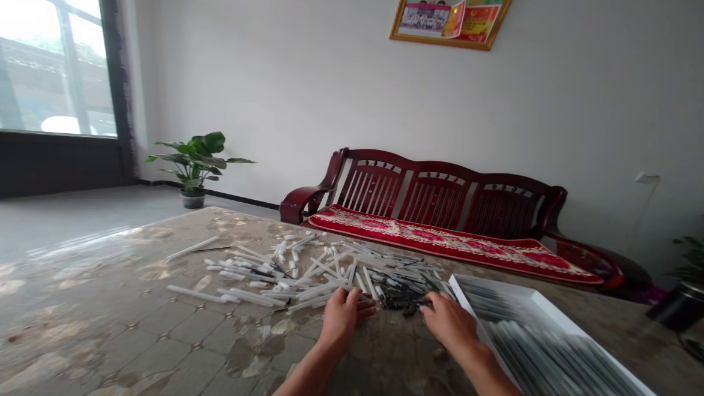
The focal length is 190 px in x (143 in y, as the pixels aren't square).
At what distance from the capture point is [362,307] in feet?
1.261

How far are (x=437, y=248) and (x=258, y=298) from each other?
856 mm

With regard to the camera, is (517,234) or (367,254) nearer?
(367,254)

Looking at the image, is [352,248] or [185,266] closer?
[185,266]

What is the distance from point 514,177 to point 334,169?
139.9cm

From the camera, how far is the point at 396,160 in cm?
143.1

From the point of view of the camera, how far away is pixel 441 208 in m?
1.433

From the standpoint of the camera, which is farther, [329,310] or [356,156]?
[356,156]

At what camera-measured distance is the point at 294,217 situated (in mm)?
1028

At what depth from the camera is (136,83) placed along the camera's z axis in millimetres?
1655

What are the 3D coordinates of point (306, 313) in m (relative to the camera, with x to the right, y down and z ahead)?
(-0.088, 0.301, 0.397)

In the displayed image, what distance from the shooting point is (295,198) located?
40.78 inches

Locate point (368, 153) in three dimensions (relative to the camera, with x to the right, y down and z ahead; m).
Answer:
(0.133, -0.469, 1.449)

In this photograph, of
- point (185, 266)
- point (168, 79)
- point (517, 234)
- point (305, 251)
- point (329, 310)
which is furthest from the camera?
point (168, 79)

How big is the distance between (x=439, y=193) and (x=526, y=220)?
721mm

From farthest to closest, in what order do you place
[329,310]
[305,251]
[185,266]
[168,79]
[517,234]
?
[168,79], [517,234], [305,251], [185,266], [329,310]

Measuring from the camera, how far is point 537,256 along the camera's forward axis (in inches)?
45.15

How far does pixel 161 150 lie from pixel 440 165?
8.988 feet

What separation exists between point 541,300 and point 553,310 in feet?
0.098

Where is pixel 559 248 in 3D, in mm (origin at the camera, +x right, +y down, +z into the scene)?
(1388, 447, 1176)

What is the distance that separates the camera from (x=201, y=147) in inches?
65.80

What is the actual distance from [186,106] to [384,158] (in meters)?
1.863

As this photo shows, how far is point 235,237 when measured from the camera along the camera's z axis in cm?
62.8
